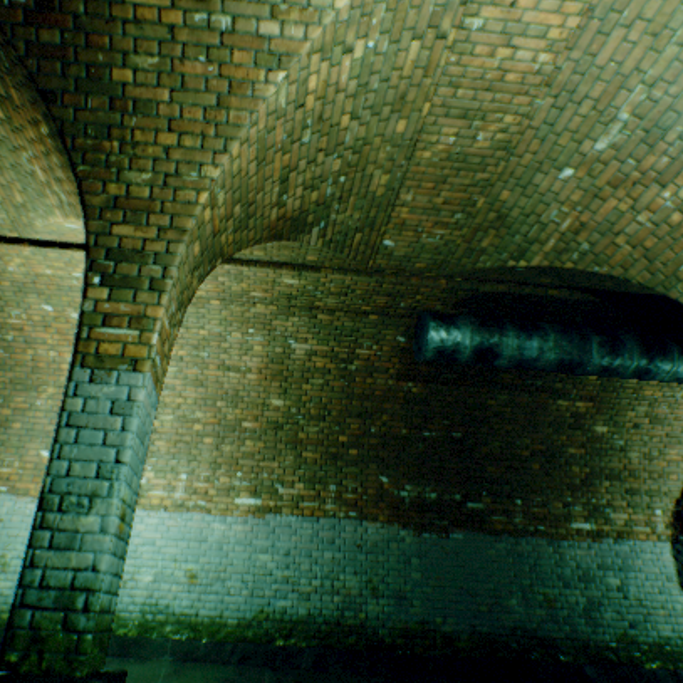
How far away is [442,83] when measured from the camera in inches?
171

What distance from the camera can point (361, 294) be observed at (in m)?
6.89

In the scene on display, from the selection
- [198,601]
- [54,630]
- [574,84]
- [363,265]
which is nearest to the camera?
[54,630]

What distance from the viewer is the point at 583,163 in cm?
486

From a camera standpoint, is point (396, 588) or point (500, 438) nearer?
point (396, 588)

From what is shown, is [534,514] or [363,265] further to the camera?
[534,514]

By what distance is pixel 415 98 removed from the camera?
14.6ft

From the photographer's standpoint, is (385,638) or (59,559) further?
(385,638)

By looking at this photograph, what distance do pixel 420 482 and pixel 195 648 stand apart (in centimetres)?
384

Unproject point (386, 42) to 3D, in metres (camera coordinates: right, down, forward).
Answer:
(0.31, -2.13, 3.88)

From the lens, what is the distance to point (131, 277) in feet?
11.0

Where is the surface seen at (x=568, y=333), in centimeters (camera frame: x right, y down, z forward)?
(268, -10, 671)

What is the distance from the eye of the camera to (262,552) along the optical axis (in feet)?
24.4

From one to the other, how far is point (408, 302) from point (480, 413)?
2465mm

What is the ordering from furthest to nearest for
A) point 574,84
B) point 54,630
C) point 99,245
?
point 574,84 > point 99,245 > point 54,630

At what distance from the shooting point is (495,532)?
26.6ft

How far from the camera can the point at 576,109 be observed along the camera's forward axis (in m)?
4.51

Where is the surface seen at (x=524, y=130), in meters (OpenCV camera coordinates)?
(1.54, -1.81, 4.76)

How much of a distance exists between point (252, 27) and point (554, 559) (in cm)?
787

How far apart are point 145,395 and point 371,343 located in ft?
16.4

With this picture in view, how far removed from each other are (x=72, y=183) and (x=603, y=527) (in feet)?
27.7

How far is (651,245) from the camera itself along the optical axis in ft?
16.4

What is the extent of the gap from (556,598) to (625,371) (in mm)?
3439
